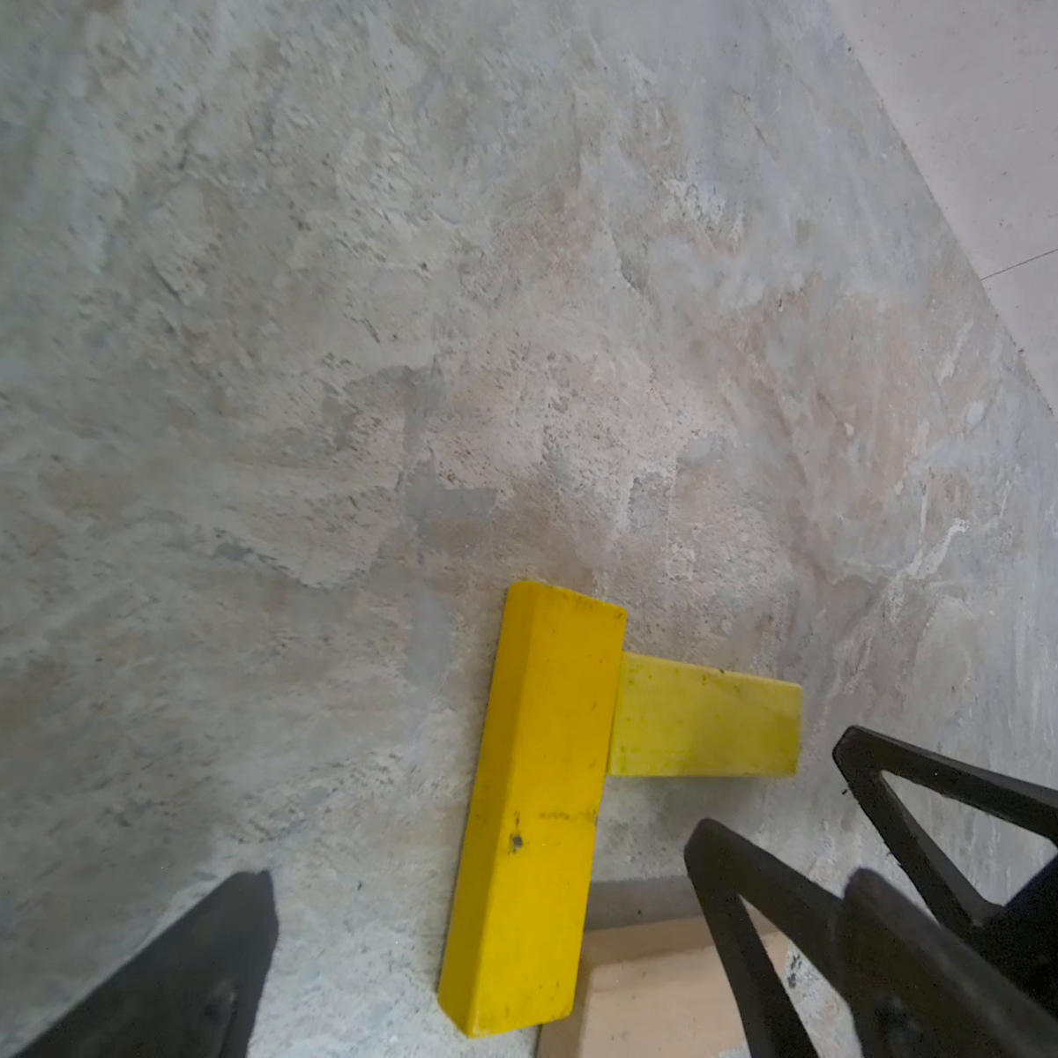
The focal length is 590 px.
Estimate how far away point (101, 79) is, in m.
0.10
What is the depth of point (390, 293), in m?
0.13
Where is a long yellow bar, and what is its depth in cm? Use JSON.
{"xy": [527, 853], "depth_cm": 12.8}
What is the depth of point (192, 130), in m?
0.10
